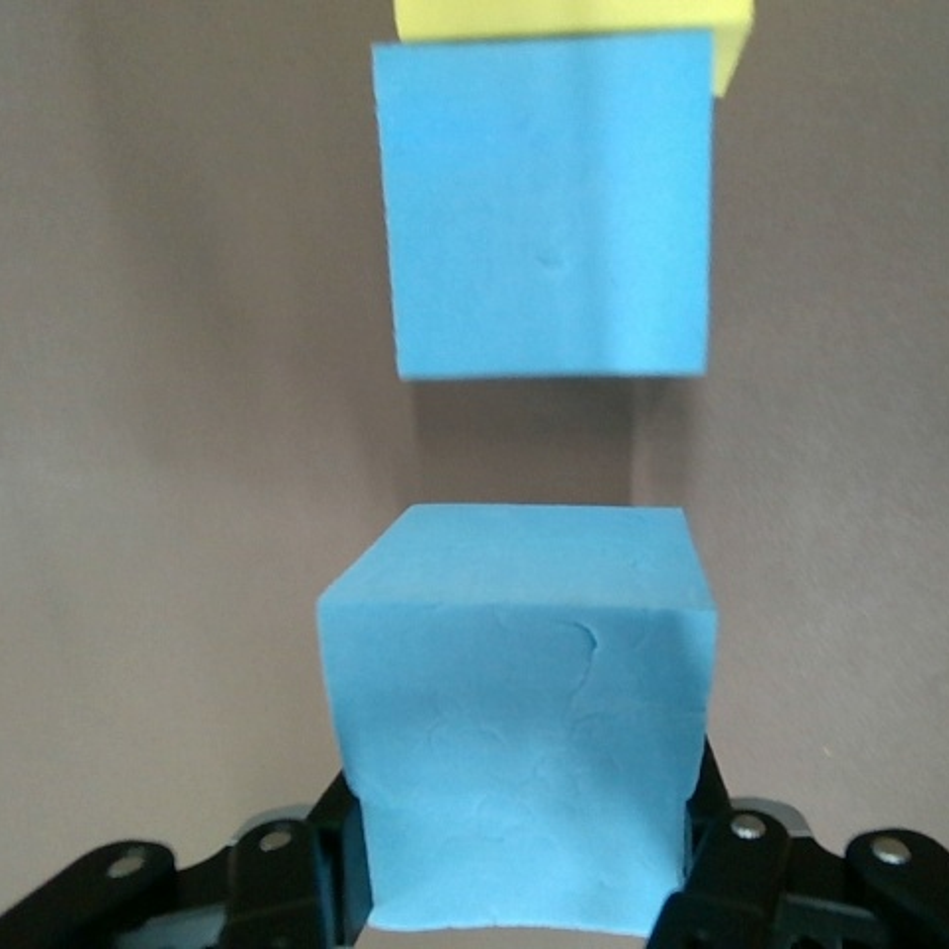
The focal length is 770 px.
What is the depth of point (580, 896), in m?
0.123
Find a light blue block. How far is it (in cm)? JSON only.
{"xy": [517, 653], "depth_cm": 11.4}
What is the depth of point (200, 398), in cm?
22.1
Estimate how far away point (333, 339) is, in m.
0.214
